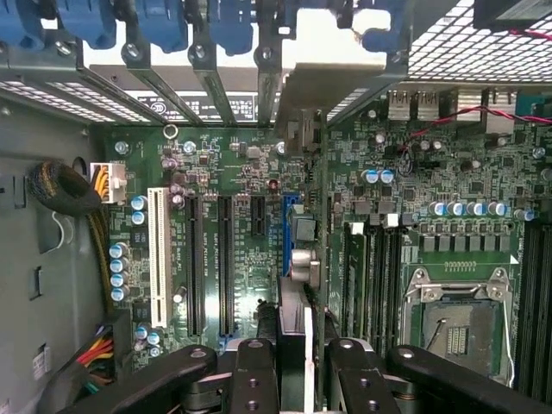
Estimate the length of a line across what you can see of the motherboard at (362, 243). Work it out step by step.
Real span ≈ 27.3 cm
Endpoints: (111, 234), (523, 250)
Span in the image = √((523 − 111)² + (250 − 234)²) = 412 px
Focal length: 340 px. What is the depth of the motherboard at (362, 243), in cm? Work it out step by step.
Distance from the camera = focal length × real span ÷ span in the image = 340 × 27.3 ÷ 412 = 22.5 cm
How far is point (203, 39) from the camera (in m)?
0.10
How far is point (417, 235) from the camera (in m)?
0.22
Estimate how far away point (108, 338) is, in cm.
19.7
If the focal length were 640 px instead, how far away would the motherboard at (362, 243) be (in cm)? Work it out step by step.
Distance from the camera = focal length × real span ÷ span in the image = 640 × 27.3 ÷ 412 = 42.4 cm
